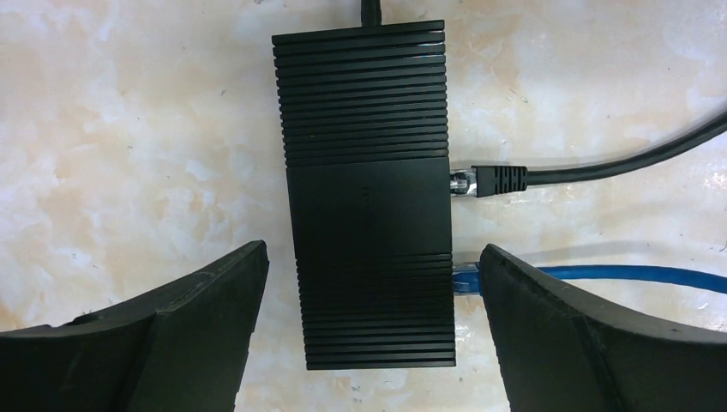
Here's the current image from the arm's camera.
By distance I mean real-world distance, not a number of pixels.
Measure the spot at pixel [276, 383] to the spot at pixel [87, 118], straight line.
162 mm.
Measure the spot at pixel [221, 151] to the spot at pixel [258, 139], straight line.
19 mm.
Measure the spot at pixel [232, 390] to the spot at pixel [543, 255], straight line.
143 mm.
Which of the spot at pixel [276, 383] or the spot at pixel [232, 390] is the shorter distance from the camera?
The spot at pixel [232, 390].
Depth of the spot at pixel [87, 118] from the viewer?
177 mm.
